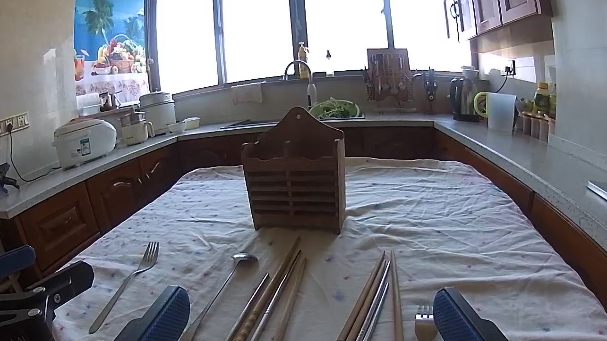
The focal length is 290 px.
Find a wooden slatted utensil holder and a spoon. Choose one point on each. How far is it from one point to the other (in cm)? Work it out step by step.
Wooden slatted utensil holder: at (294, 176), depth: about 41.9 cm
Spoon: at (242, 257), depth: about 37.2 cm
Difference across the image: about 12.9 cm
Depth difference = 41.9 - 37.2 = 4.7 cm
Straight-line distance = sqrt(difference across the image^2 + depth difference^2) = sqrt(12.9^2 + 4.7^2) = 13.7 cm
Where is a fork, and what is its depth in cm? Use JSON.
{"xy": [150, 255], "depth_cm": 39.2}
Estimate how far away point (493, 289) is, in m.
0.267
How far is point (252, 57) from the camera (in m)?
2.048
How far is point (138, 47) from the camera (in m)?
1.897
